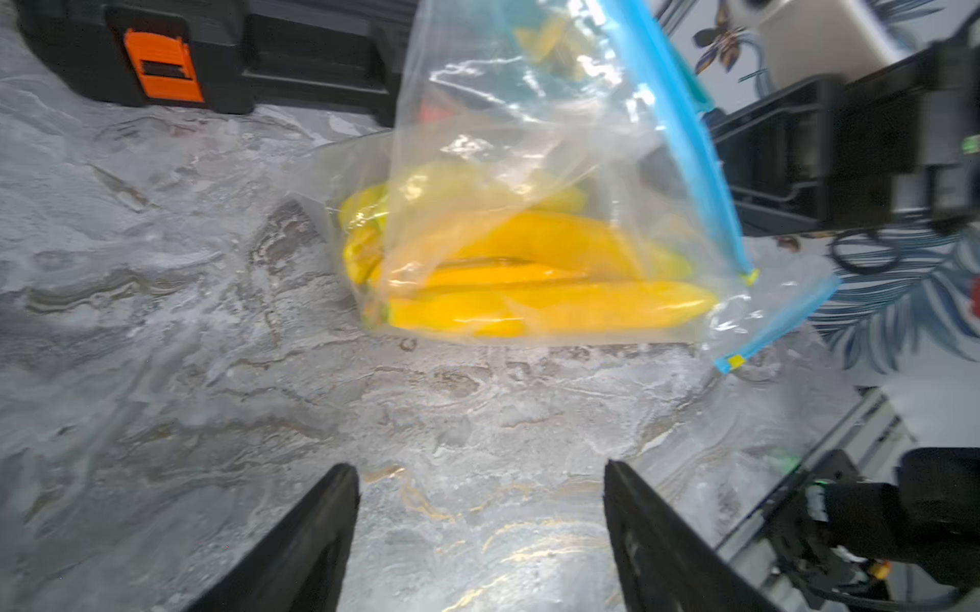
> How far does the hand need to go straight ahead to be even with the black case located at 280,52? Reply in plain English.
Along the gripper's pointing direction, the black case located at 280,52 lies ahead of the fingertips by 12.0in.
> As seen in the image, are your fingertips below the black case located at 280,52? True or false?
True.
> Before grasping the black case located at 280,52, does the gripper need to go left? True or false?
true
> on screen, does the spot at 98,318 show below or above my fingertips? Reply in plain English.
The spot at 98,318 appears above the fingertips in the photo.
